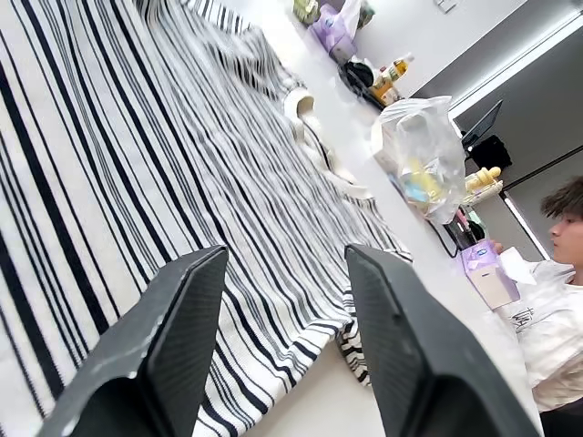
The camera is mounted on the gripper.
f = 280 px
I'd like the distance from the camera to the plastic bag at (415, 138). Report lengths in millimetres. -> The depth is 541 millimetres.
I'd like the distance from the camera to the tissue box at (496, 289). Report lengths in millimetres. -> The depth is 599 millimetres.
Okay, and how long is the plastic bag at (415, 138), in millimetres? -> Around 257 millimetres long.
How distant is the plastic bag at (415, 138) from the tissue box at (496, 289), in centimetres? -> Close to 37.1 centimetres.
